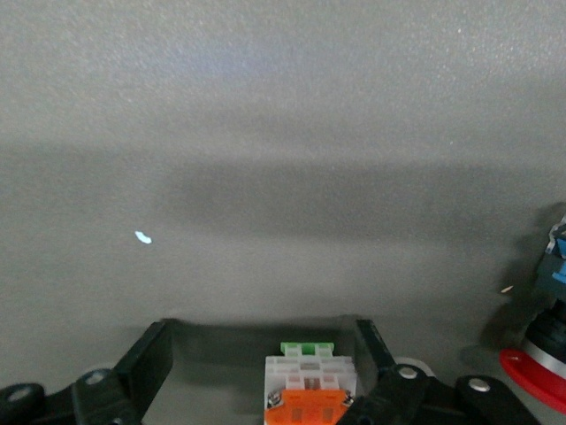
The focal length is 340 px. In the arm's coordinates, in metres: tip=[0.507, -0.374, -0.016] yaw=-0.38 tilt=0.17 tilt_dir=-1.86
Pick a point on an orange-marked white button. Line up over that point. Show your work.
Orange-marked white button: pixel (307, 400)
Where the gripper would land: (264, 346)
Gap right in the image ~ 0.018 m
Gap up in the image ~ 0.001 m
Image right, in the arm's axes = (cos(yaw), sin(yaw)) = (cos(-0.38), sin(-0.38)) = (0.929, -0.371)
Image up, in the arm's axes = (-sin(yaw), cos(yaw)) = (0.371, 0.929)
Move = gap right * image right + gap up * image up = 0.018 * (0.929, -0.371) + 0.001 * (0.371, 0.929) = (0.017, -0.006) m
New position = tip + move = (0.507, -0.374) + (0.017, -0.006) = (0.524, -0.380) m
Distance to move = sqrt(0.017**2 + (-0.006)**2) = 0.018 m
Already lined up (within 0.02 m)? 0.018 < 0.02, so yes
